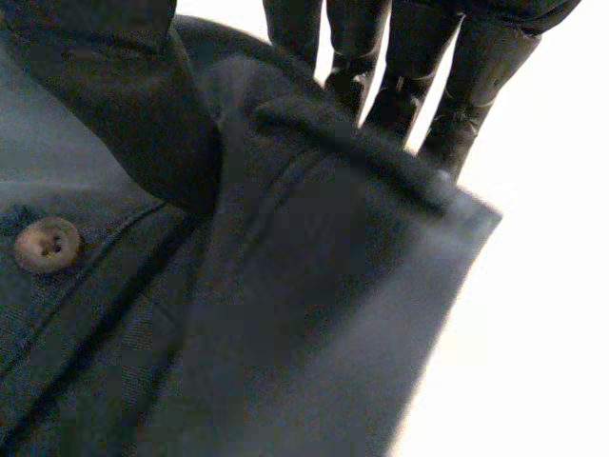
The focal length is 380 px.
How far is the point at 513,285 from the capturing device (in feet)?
1.53

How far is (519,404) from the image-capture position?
0.43 metres

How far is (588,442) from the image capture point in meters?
0.41

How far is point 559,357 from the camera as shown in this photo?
1.428 ft

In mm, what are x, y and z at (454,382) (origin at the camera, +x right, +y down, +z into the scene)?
(184, 188, 446)

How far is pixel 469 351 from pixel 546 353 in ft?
0.29

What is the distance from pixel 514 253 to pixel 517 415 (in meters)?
0.19

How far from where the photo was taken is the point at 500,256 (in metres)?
0.48

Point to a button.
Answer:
[47, 244]

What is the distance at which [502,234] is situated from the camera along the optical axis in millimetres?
486

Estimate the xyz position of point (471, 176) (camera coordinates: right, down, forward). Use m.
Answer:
(0.234, -0.067, 0.513)

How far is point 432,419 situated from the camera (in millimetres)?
440

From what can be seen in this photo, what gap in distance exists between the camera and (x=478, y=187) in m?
0.51

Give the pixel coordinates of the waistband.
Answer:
(352, 153)
